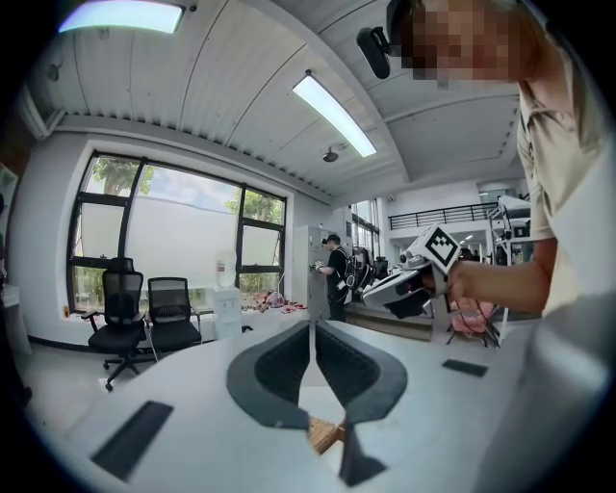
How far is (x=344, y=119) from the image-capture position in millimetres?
1103

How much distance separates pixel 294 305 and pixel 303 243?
1.090 metres

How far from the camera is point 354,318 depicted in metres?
2.688

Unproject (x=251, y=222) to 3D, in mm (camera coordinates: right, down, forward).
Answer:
(-1045, -445, 2499)

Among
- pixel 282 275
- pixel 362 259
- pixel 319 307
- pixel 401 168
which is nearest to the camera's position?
pixel 401 168

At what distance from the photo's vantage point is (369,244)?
19.212ft

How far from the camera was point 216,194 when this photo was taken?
2.104m

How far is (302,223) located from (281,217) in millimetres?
470

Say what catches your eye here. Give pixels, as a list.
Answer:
- box (322,434)

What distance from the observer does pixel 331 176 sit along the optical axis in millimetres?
2749

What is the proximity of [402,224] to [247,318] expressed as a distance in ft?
24.922

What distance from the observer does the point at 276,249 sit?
2898mm

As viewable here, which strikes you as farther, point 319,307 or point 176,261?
point 319,307

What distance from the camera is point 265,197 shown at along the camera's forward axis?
108.17 inches

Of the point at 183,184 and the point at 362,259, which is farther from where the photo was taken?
the point at 362,259

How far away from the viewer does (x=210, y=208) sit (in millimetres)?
2040

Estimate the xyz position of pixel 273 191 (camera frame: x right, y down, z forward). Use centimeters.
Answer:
(-70.9, -112.2, 272.9)

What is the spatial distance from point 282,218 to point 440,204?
292.08 inches
